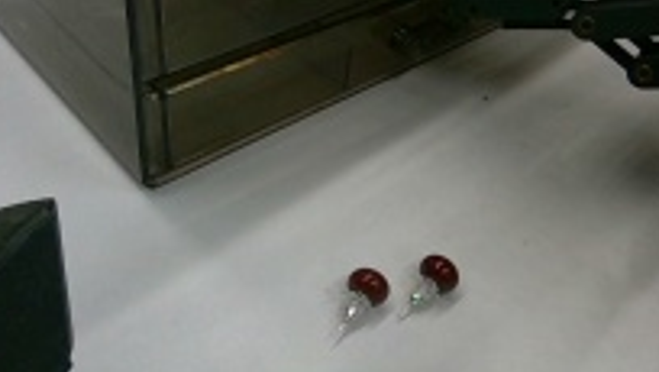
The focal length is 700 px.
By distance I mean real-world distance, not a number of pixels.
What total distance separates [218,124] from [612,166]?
135 millimetres

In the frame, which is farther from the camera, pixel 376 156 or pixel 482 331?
pixel 376 156

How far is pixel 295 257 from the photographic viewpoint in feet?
0.648

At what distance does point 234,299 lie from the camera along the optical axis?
18.5 cm

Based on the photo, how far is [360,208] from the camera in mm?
214

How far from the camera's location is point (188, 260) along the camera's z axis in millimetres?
192

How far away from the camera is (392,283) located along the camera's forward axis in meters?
0.194

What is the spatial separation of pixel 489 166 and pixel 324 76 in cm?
6.3

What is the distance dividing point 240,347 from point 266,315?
12 mm

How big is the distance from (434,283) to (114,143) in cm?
10.3

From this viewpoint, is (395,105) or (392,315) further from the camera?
(395,105)

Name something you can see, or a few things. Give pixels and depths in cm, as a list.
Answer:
- pins (369, 289): 18.3 cm

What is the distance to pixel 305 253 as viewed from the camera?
19.8 centimetres

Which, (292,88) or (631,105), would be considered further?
(631,105)

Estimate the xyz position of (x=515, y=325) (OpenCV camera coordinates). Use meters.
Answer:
(0.050, 0.037, 0.189)

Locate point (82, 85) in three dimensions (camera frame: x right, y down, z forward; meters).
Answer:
(-0.075, -0.030, 0.212)

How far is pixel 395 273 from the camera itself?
0.197 metres

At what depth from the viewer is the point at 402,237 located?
0.207m
